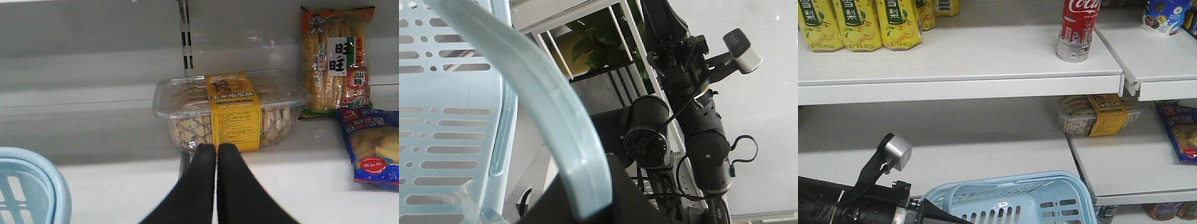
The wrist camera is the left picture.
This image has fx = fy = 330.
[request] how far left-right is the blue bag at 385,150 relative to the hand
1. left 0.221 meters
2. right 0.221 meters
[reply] 2
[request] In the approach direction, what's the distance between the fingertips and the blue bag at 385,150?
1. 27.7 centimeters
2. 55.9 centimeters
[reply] 1
